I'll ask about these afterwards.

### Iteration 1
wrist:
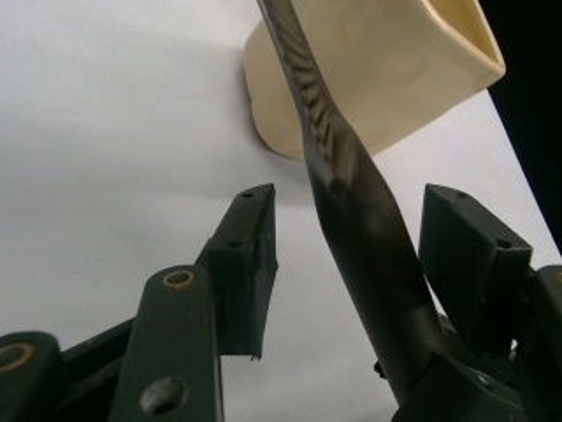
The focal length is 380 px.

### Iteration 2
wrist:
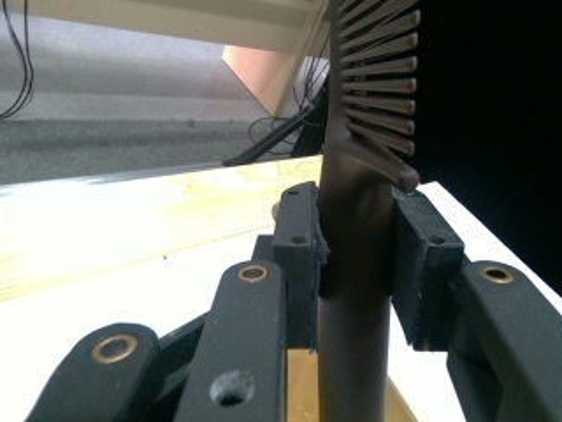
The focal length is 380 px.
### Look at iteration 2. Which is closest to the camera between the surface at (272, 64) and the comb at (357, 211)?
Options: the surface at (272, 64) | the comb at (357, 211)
the comb at (357, 211)

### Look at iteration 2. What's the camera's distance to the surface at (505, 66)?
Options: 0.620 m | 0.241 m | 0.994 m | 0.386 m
0.994 m

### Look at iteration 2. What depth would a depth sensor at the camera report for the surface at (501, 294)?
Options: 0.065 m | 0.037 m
0.065 m

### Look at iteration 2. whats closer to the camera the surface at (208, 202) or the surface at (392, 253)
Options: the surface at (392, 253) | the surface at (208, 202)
the surface at (392, 253)

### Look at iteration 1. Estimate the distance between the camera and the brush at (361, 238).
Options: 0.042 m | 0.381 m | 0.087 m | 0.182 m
0.087 m

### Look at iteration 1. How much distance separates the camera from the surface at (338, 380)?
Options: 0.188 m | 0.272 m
0.188 m

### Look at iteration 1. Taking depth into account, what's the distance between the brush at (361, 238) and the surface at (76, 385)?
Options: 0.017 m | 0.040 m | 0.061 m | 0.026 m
0.061 m

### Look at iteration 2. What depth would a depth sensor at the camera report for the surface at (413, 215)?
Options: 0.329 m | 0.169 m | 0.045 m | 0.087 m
0.087 m

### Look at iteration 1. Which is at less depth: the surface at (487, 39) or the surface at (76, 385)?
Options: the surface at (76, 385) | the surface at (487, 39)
the surface at (76, 385)

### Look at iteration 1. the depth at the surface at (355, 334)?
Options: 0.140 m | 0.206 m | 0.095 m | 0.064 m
0.206 m

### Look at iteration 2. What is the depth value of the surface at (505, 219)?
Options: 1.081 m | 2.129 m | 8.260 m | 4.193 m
1.081 m

